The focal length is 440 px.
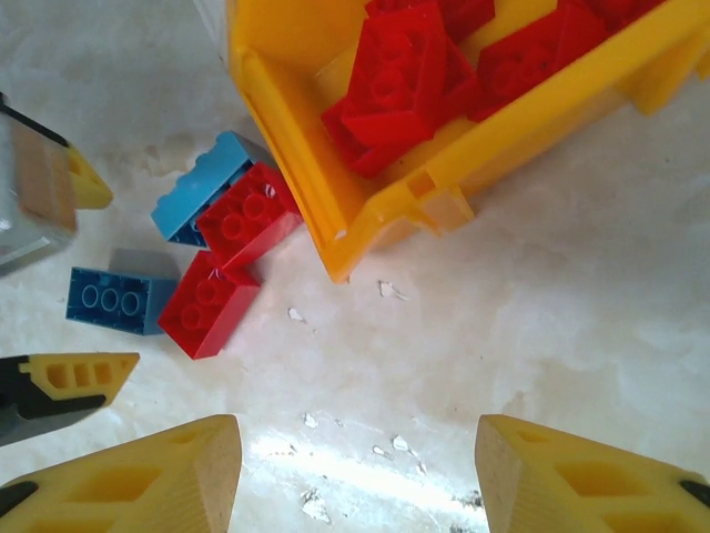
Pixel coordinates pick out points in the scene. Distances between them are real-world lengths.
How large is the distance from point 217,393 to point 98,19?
0.266 metres

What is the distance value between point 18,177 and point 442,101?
0.151 meters

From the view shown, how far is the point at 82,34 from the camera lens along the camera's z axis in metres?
0.301

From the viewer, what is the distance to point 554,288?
0.607 feet

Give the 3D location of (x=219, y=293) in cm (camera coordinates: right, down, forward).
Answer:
(-6.9, 1.1, 22.2)

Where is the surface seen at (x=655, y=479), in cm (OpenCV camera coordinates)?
(4.4, 3.1, 6.4)

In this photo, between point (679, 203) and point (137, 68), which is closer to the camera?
point (679, 203)

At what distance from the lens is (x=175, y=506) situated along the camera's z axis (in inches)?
2.47

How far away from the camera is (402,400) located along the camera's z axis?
206 millimetres

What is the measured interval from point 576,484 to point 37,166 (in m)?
0.166

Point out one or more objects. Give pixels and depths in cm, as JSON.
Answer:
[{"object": "cream marbled tabletop", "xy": [555, 333], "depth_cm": 18.4}, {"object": "orange bin", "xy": [521, 133], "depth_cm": 12.0}]

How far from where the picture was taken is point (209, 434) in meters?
0.079

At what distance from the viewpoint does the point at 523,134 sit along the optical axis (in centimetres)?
12.0

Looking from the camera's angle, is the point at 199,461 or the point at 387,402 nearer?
the point at 199,461

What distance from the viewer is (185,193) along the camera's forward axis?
22.0 cm

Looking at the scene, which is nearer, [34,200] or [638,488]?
[638,488]

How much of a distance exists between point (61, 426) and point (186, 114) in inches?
7.11

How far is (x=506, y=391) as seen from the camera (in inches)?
7.45
